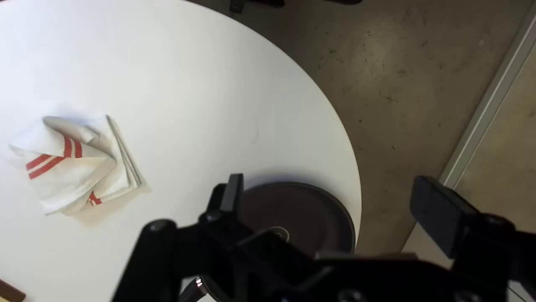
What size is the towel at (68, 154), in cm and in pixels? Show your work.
True size ≈ 15.9 cm
Endpoints: (49, 116), (93, 206)
Apparent size = √((93 - 49)² + (206 - 116)²) = 100 px
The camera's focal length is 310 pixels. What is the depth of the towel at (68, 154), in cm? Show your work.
Depth = focal length × true size / apparent size = 310 × 15.9 / 100 = 49.3 cm
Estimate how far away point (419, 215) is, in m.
0.15
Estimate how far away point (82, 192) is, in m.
0.49
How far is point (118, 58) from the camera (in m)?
0.48
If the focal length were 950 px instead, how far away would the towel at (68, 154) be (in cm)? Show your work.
Depth = focal length × true size / apparent size = 950 × 15.9 / 100 = 151.1 cm
